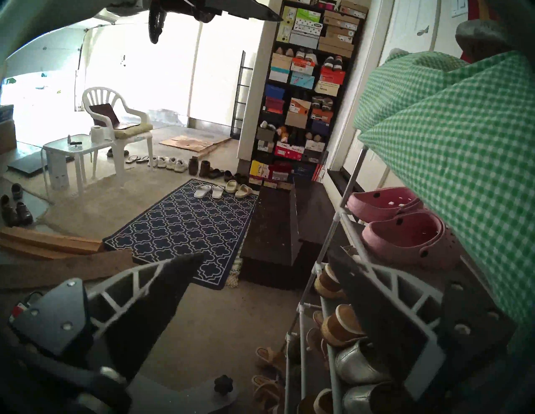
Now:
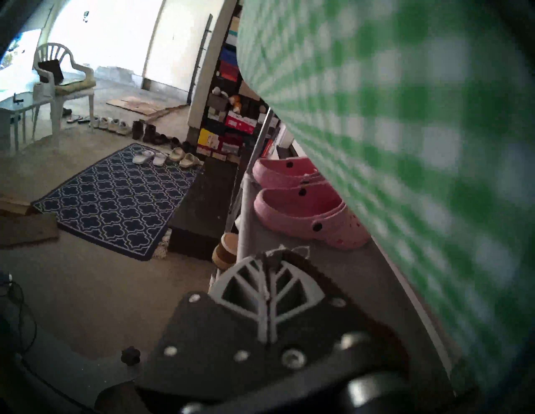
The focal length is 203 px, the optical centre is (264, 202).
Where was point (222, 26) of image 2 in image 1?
[262, 63]
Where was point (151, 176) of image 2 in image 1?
[213, 208]
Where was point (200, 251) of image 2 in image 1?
[269, 279]
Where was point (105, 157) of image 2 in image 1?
[169, 193]
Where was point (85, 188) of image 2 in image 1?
[155, 223]
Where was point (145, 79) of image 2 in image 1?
[190, 118]
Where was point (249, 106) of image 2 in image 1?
[297, 135]
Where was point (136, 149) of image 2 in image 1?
[195, 184]
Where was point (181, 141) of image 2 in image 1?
[233, 173]
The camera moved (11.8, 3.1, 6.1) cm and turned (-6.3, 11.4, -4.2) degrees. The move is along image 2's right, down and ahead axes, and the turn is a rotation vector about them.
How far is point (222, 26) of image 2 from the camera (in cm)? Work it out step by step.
Same point in image 1: (262, 63)
Lens distortion: too large to triangulate
Depth ≈ 159.8 cm
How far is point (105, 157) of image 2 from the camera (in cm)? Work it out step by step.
Same point in image 1: (169, 193)
Lens distortion: too large to triangulate
Depth ≈ 147.6 cm
